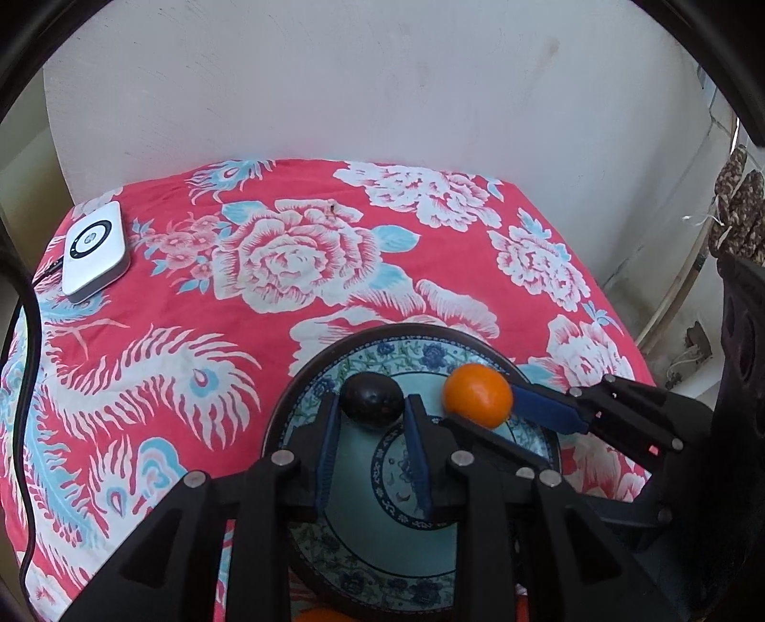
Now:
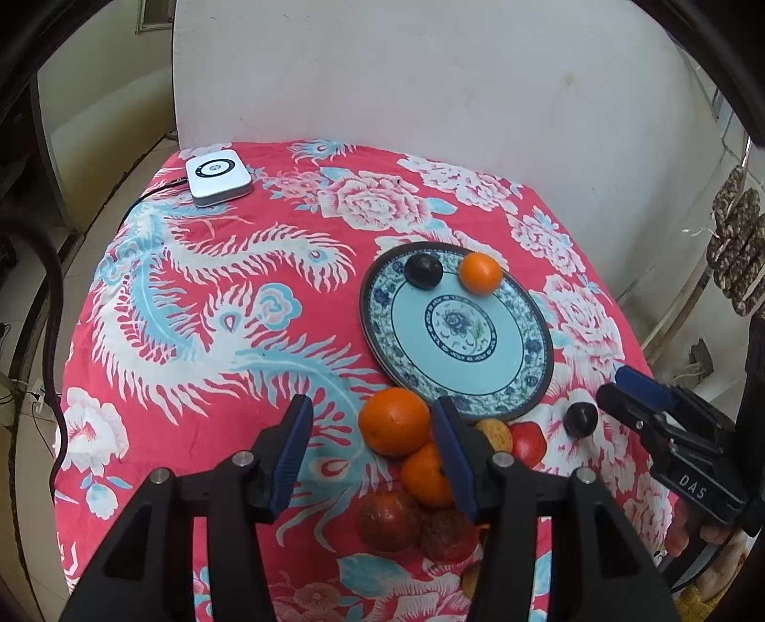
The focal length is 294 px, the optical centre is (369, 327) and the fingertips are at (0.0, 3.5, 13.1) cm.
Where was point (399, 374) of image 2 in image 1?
[333, 583]
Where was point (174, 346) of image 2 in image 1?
[76, 527]
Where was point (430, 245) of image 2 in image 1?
[376, 333]
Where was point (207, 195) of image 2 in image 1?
[78, 288]
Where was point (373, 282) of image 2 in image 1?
[285, 426]
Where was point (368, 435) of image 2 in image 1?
out of view
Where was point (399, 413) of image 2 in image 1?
out of view
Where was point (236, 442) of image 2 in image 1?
out of view
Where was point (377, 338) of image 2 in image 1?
[295, 535]
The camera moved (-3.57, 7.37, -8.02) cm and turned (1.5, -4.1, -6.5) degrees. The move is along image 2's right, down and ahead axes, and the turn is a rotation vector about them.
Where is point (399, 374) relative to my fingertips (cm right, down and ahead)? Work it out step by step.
Same point in image 1: (333, 583)
Lens distortion: too large to triangulate
Estimated depth ≈ 15.8 cm
Right of the camera = (x - centre x) · depth / focal length = (399 - 369) · 15.8 / 294 = 1.6 cm
Down from the camera = (y - centre y) · depth / focal length = (374 - 327) · 15.8 / 294 = 2.5 cm
Offset = (right, down, depth) - fingertips = (1.6, 2.5, 15.8) - (0.0, 3.5, 13.1) = (1.6, -1.0, 2.7) cm
If I closed now, would that point be between the fingertips? no
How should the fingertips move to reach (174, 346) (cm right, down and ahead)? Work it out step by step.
Same point in image 1: (76, 527)
Lens distortion: too large to triangulate
Estimated depth ≈ 14.9 cm
Right of the camera ≈ -11.8 cm
Down from the camera ≈ 1.2 cm
Offset = (right, down, depth) - fingertips = (-11.8, 1.2, 14.9) - (0.0, 3.5, 13.1) = (-11.8, -2.3, 1.8) cm
If I closed now, would that point be between the fingertips? no
